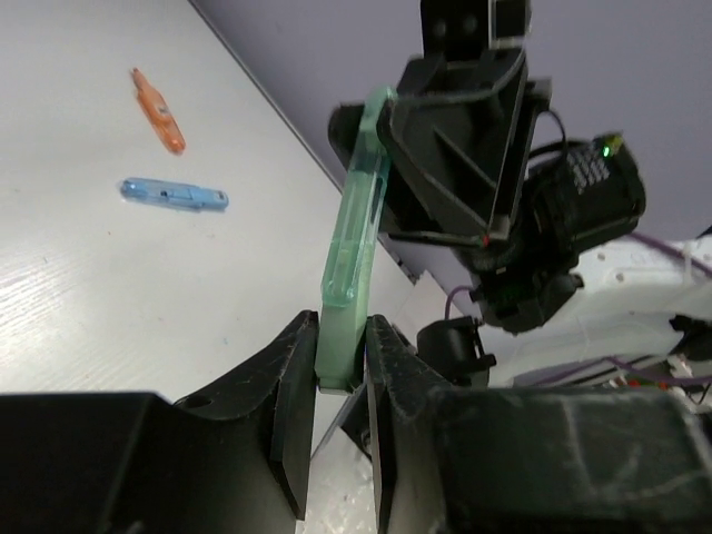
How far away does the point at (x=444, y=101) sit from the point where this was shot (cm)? The camera is 17.5 centimetres from the point at (x=444, y=101).
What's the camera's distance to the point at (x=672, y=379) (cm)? I'd say 53.2 centimetres.
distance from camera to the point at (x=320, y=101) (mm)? Estimated at 738 millimetres.
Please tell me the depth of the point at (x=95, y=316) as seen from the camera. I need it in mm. The point at (x=95, y=316) sits about 348 millimetres away.
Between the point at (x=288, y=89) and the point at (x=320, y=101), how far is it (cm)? It comes to 6.4 centimetres.
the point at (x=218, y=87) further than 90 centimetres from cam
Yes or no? no
